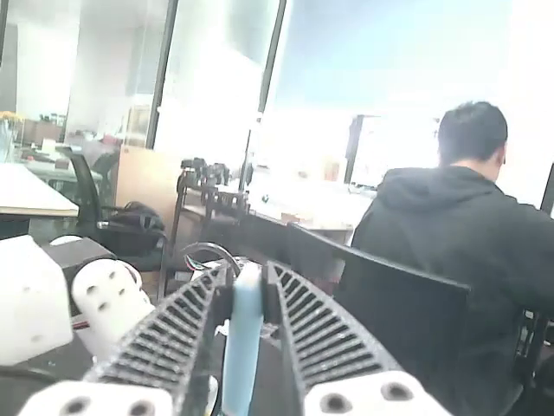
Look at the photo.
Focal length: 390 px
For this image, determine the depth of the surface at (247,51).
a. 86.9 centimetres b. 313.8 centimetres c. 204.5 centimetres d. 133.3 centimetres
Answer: b
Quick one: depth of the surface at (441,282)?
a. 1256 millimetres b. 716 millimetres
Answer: b
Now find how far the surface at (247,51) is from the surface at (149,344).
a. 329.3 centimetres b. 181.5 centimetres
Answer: a
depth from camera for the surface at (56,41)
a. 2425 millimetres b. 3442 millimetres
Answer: a
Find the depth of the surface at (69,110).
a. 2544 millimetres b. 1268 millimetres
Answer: a
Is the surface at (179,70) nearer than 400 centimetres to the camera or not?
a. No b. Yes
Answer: b
